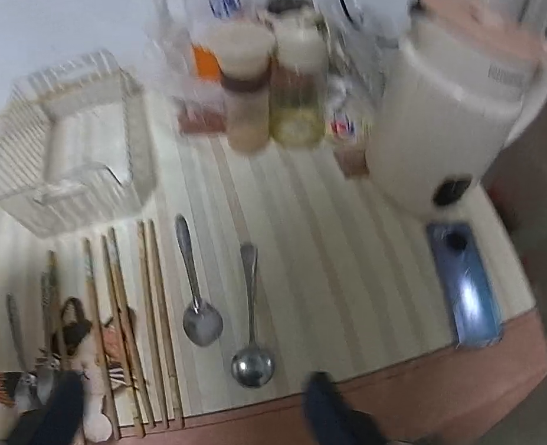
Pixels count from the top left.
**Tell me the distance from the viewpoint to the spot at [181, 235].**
40.3 cm.

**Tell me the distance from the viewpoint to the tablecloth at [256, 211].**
42.5 cm.

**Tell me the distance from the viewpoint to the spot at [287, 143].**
47.5 cm.

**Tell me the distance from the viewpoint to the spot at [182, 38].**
43.9 cm.

